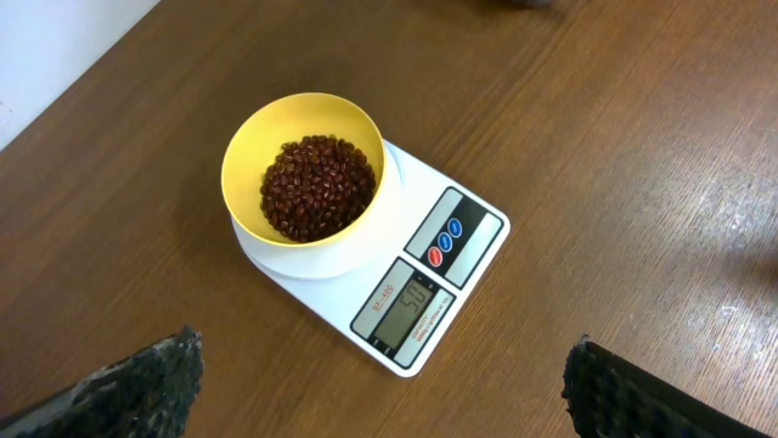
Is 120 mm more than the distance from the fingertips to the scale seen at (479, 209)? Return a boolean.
False
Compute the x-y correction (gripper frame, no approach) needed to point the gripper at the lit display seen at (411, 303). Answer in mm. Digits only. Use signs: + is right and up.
[17, -121]
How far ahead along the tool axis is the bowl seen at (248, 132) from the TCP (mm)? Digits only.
226
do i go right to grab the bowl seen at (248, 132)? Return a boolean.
False
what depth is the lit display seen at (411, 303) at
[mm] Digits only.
308
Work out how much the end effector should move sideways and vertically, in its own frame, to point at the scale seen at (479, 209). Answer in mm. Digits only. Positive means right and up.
[74, -64]
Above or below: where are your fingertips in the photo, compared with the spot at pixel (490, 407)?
Above
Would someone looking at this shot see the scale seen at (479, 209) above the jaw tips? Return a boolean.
True
